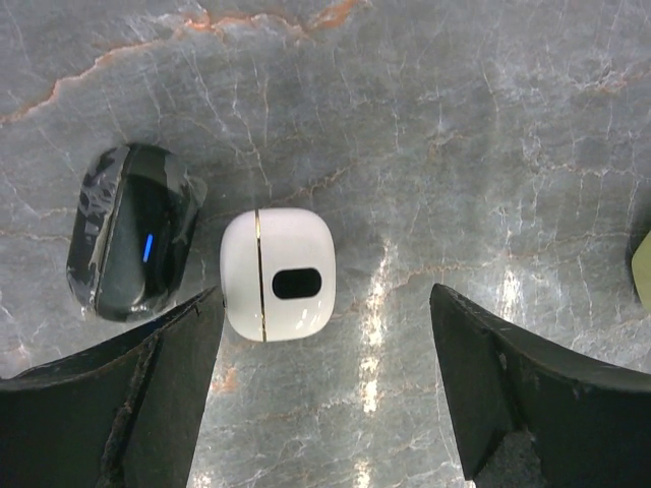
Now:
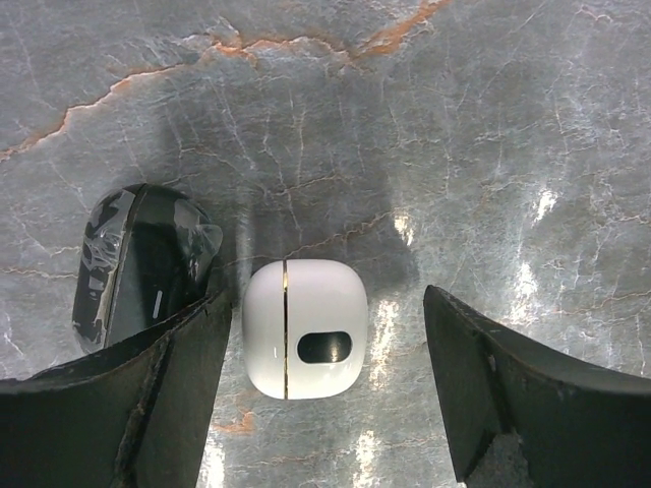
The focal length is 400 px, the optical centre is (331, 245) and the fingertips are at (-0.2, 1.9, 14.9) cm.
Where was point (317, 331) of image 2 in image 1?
[289, 268]
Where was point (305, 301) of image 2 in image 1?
[276, 243]
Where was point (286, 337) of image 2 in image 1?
[261, 282]
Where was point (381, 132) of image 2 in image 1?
[336, 95]
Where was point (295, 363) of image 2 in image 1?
[271, 304]
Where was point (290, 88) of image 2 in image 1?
[254, 59]
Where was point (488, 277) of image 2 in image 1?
[442, 224]
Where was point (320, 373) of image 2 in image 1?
[296, 319]
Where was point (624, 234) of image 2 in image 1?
[556, 181]
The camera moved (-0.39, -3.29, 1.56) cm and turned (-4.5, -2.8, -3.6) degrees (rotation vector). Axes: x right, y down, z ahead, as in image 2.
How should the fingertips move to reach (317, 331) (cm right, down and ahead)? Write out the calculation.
In image 1: (289, 268)
Lens distortion: small
Without the rotation = (289, 268) rotated by (4.5, 2.8, 3.6) degrees = (308, 234)
Parallax in y = 234 - 331 = -97 px
Pixels from centre = 234 - 245 = -11 px
Depth = (focal length * move down - pixels from centre * move ahead) / parallax = (400 * (-3.29) - (-11) * 1.56) / (-97) = (-1316 - (-17.16)) / (-97) = -1298.84 / (-97) = 13.4 cm
Right of the camera = (x - centre x) * depth / focal length = (317 - 331) * 13.4 / 400 = -0.5 cm
Down from the camera = (y - centre y) * depth / focal length = (331 - 245) * 13.4 / 400 = 2.9 cm
Offset = (right, down, depth) - fingertips = (-0.5, 2.9, 13.4) - (-0.2, 1.9, 14.9) = (-0.3, 1.0, -1.5) cm
Between the fingers? yes
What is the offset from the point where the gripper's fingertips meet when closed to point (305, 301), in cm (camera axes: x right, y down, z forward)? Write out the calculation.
In image 1: (276, 243)
Lens distortion: small
Without the rotation = (276, 243) rotated by (4.5, 2.8, 3.6) degrees = (297, 209)
Parallax in y = 209 - 301 = -92 px
Pixels from centre = 209 - 245 = -36 px
Depth = (focal length * move down - pixels from centre * move ahead) / parallax = (400 * (-3.29) - (-36) * 1.56) / (-92) = (-1316 - (-56.16)) / (-92) = -1259.84 / (-92) = 13.7 cm
Right of the camera = (x - centre x) * depth / focal length = (305 - 331) * 13.7 / 400 = -0.9 cm
Down from the camera = (y - centre y) * depth / focal length = (301 - 245) * 13.7 / 400 = 1.9 cm
Offset = (right, down, depth) - fingertips = (-0.9, 1.9, 13.7) - (-0.2, 1.9, 14.9) = (-0.7, 0.0, -1.2) cm
Between the fingers? yes
